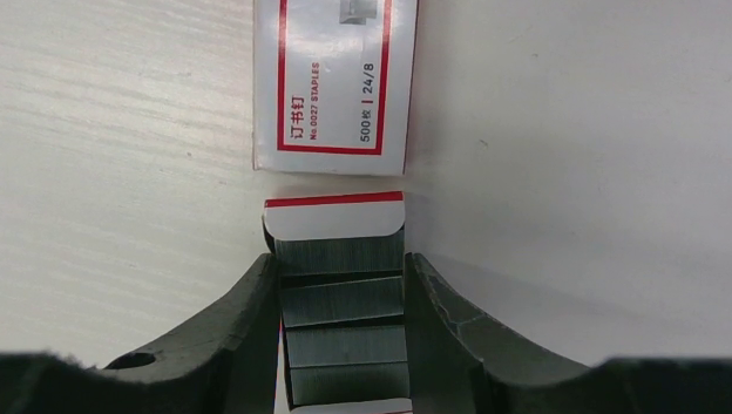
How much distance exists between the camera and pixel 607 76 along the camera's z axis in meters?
0.14

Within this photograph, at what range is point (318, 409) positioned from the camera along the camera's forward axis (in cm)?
15.2

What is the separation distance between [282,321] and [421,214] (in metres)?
0.05

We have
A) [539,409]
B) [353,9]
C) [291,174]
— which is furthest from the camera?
[291,174]

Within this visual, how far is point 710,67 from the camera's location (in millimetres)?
138

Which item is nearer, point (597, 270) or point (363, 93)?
point (363, 93)

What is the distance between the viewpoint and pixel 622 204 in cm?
15.0

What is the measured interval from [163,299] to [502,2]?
0.427ft

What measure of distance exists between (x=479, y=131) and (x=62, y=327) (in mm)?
143

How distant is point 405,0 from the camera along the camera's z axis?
12.0cm

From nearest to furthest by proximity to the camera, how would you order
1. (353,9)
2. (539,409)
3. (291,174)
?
(539,409) < (353,9) < (291,174)

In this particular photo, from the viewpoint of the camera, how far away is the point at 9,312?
0.16 metres

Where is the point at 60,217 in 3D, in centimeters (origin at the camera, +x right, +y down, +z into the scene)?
(-9.1, 0.3, 14.6)

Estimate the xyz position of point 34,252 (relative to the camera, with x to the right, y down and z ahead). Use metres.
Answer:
(-0.101, 0.014, 0.150)

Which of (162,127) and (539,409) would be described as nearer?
(539,409)

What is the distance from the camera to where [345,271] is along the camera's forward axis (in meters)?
0.14

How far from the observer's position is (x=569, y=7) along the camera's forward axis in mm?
131

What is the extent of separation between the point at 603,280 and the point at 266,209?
4.13 inches

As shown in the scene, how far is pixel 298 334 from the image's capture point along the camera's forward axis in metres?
0.15

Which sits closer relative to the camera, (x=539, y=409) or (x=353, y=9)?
(x=539, y=409)

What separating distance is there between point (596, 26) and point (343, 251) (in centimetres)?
8.9

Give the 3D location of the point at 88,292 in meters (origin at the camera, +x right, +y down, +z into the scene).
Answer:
(-0.087, 0.027, 0.155)

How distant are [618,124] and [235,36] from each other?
107mm
